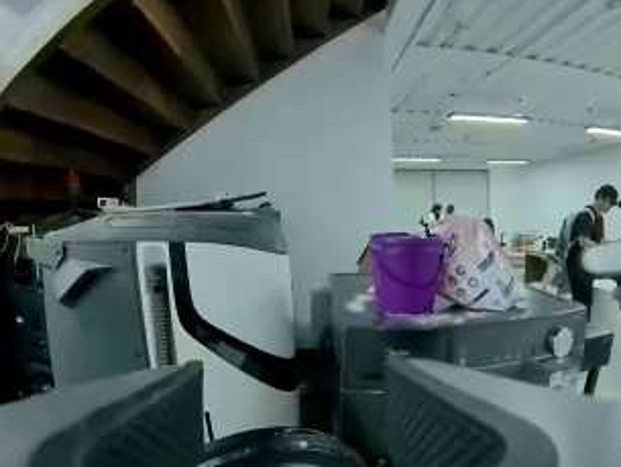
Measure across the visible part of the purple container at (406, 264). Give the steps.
Real size ~ 14.7 cm
Edge pixels: (373, 274), (440, 274)
Size in pixels = 440 - 373 = 67 px
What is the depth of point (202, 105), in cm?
188.7
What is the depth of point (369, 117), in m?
1.999
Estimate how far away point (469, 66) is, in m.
2.710
